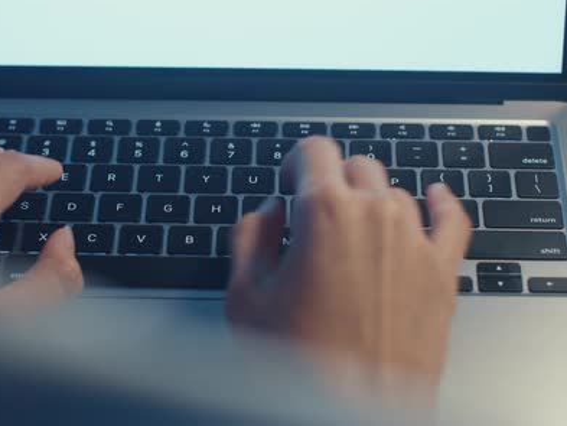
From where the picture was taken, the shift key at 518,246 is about 47.5 cm away.
